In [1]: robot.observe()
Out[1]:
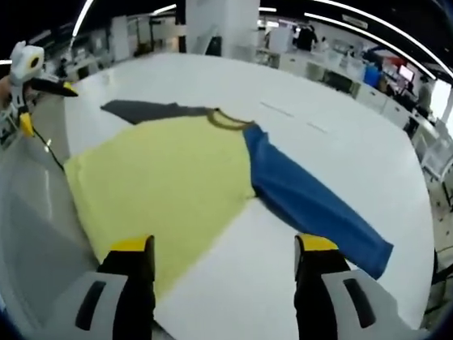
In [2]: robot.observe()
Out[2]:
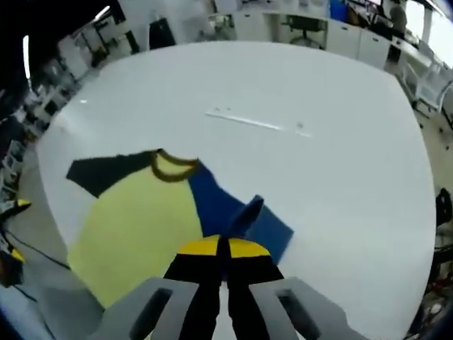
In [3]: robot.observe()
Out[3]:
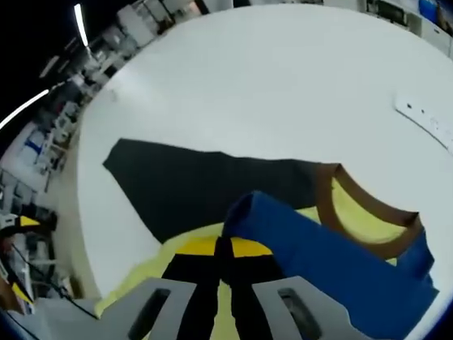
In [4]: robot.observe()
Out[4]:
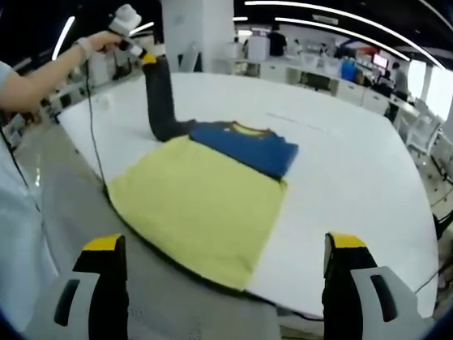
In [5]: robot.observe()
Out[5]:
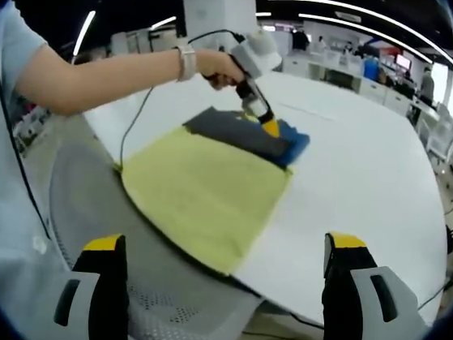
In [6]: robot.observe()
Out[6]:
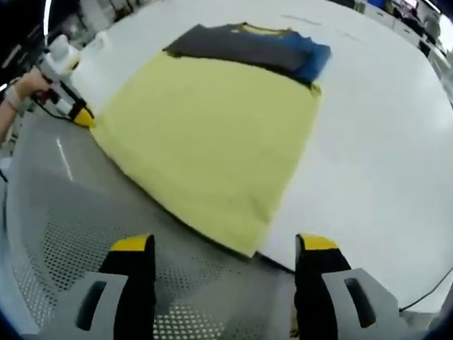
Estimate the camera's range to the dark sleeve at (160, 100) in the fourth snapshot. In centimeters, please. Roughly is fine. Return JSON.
{"answer_cm": 45}
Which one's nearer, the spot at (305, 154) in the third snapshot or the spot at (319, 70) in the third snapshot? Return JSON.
{"answer": "spot at (305, 154) in the third snapshot"}
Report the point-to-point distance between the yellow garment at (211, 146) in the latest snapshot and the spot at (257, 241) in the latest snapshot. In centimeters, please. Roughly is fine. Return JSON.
{"answer_cm": 12}
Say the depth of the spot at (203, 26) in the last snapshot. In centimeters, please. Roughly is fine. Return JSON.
{"answer_cm": 34}
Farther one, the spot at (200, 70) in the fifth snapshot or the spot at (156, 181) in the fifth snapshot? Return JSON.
{"answer": "spot at (156, 181) in the fifth snapshot"}
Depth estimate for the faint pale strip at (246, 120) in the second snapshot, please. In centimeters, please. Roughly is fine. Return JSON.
{"answer_cm": 42}
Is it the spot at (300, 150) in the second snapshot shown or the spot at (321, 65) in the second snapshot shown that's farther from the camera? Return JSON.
{"answer": "spot at (321, 65) in the second snapshot shown"}
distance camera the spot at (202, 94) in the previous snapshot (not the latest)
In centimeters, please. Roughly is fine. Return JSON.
{"answer_cm": 74}
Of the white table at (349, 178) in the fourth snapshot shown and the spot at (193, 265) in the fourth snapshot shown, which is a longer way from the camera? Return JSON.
{"answer": "white table at (349, 178) in the fourth snapshot shown"}
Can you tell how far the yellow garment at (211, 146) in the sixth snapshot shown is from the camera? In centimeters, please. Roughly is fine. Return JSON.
{"answer_cm": 20}
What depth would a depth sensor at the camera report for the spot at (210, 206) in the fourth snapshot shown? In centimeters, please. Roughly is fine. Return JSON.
{"answer_cm": 32}
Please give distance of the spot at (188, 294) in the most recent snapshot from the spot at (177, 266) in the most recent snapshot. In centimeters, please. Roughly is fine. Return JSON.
{"answer_cm": 3}
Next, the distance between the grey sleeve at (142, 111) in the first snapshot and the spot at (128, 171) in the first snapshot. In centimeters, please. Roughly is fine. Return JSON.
{"answer_cm": 27}
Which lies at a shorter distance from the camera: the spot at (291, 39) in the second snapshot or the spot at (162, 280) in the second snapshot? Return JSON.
{"answer": "spot at (162, 280) in the second snapshot"}
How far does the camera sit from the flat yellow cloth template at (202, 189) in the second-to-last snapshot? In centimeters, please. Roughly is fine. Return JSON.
{"answer_cm": 32}
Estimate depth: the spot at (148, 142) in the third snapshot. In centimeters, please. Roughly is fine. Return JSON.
{"answer_cm": 32}
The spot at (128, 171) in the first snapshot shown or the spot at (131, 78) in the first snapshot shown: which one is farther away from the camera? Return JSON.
{"answer": "spot at (131, 78) in the first snapshot shown"}
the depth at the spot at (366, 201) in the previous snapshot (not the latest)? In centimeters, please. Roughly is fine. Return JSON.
{"answer_cm": 26}
